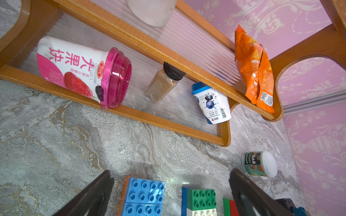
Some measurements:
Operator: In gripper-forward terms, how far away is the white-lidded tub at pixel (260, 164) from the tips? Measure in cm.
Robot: 18.2 centimetres
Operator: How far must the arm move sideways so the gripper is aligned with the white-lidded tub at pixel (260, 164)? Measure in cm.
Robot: Right 25.8 centimetres
